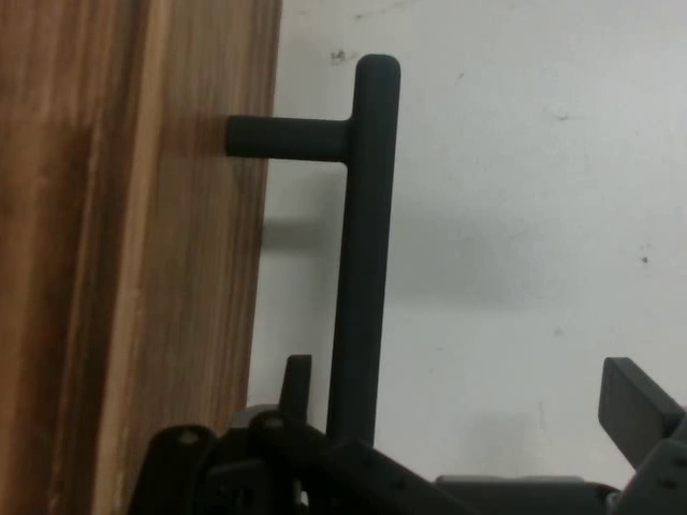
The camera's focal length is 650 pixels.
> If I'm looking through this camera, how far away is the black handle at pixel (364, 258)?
21.8 cm
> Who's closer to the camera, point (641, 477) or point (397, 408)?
point (641, 477)
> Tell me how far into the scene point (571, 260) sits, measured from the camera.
27.2 cm
